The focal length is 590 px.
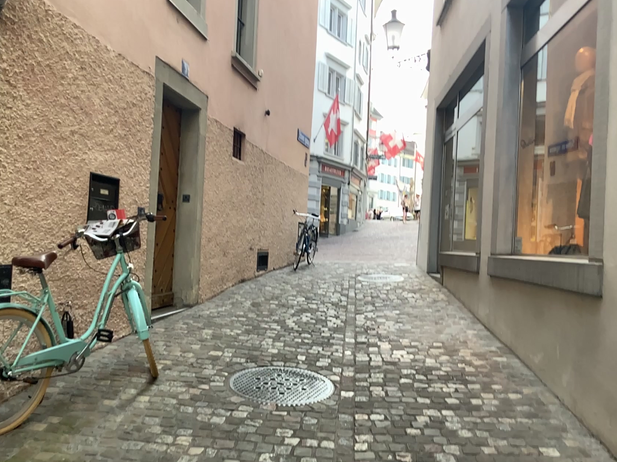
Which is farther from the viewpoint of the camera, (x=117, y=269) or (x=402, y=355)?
(x=402, y=355)

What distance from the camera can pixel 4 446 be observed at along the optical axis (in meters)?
2.73

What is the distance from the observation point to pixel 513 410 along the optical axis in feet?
11.4

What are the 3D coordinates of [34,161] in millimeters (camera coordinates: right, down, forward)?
(-1629, -412, 3494)

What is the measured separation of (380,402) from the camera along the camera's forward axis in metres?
3.63

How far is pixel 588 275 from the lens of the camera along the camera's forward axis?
10.9 ft

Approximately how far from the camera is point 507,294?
4961 millimetres

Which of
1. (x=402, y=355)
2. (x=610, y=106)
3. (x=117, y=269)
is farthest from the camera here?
(x=402, y=355)

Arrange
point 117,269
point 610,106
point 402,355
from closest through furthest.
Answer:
1. point 610,106
2. point 117,269
3. point 402,355

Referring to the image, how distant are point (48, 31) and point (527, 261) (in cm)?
361

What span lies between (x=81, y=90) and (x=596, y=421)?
12.2 feet

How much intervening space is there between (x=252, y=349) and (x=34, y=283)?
1840 mm

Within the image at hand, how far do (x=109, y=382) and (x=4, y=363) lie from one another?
0.77m

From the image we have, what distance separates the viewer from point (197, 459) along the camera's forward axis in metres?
2.74

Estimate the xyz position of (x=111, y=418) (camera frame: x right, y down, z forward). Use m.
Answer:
(-1.05, 1.00, 3.14)

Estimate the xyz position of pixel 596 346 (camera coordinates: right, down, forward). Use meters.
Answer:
(1.58, 0.64, 3.23)

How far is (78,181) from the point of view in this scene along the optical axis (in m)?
3.98

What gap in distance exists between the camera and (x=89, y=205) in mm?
4075

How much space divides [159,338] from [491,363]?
2.64 m

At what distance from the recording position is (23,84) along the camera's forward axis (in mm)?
3342

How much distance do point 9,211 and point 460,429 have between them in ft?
9.13

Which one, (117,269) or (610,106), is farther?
(117,269)
